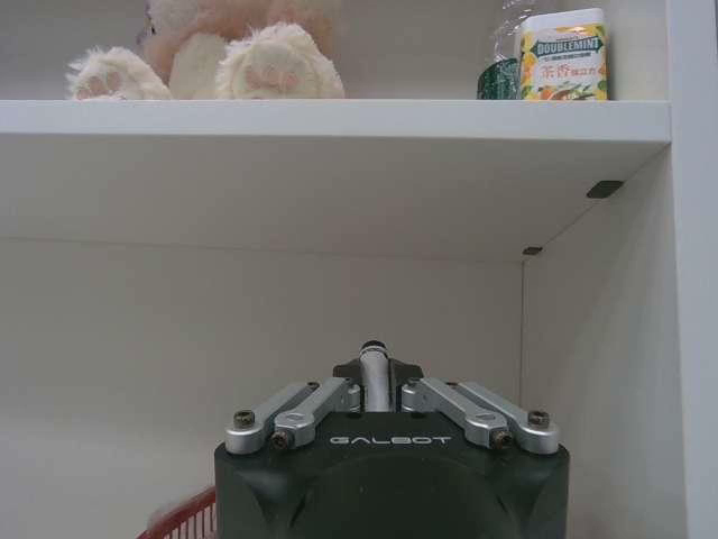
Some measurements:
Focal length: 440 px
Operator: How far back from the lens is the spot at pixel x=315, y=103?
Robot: I'd say 19.2 centimeters.
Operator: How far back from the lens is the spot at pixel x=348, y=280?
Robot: I'd say 42.0 centimeters.
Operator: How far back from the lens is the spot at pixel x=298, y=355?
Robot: I'd say 41.4 centimeters.
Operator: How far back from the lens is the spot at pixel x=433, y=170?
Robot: I'd say 21.5 centimeters.
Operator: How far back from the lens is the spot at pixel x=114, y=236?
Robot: I'd say 42.5 centimeters.
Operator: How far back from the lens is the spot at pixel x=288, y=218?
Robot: I'd say 31.5 centimeters.
